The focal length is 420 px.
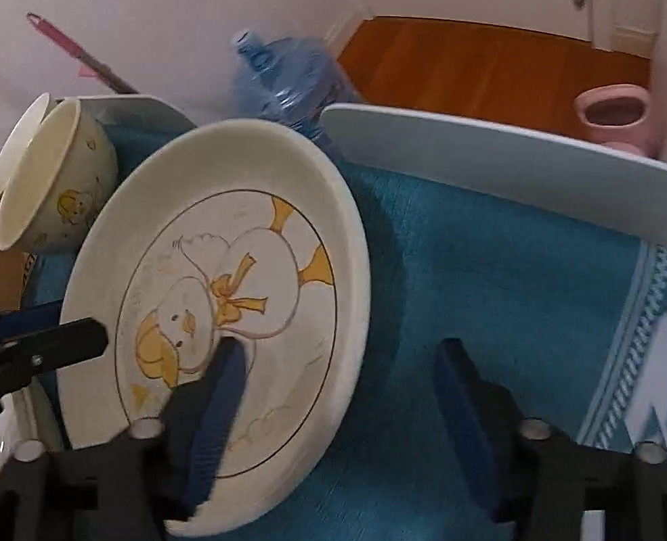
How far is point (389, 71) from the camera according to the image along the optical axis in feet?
3.367

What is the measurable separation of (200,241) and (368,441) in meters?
0.100

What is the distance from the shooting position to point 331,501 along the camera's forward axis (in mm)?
120

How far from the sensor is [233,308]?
14.6 cm

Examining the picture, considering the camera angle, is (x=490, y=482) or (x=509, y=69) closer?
(x=490, y=482)

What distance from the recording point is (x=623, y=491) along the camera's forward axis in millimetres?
59

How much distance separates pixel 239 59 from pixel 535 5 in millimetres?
751

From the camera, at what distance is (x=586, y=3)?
68.5cm

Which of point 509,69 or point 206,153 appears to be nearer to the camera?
point 206,153

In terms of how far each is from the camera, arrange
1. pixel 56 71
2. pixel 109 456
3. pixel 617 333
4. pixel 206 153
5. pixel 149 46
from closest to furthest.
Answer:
pixel 109 456
pixel 617 333
pixel 206 153
pixel 56 71
pixel 149 46

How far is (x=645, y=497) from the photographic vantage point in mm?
52

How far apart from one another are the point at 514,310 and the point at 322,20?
115.3 cm

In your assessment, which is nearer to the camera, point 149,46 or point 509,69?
point 149,46

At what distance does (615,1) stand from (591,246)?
3.173 ft

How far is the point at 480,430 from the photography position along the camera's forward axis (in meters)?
0.079

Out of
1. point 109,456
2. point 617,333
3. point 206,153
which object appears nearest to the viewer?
point 109,456

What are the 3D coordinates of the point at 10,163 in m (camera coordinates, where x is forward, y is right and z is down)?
(0.271, -0.281, -0.086)

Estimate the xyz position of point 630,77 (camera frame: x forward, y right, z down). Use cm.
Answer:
(72.2, 71.4, -44.5)

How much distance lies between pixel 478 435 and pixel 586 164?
0.070 metres

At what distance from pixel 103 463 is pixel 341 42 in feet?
4.152

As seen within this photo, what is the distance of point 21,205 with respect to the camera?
210 mm

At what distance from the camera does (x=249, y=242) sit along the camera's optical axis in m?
0.151

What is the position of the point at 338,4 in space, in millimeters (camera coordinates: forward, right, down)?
(1031, 13, -773)
